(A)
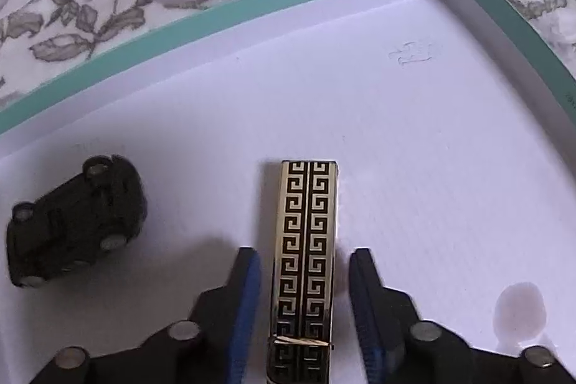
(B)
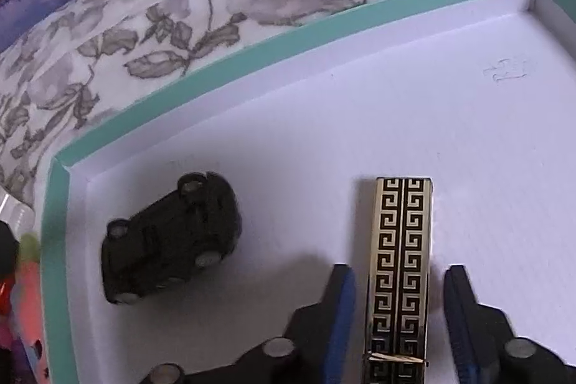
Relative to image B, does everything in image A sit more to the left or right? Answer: left
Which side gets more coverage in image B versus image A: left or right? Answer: left
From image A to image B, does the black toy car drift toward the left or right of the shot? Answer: right
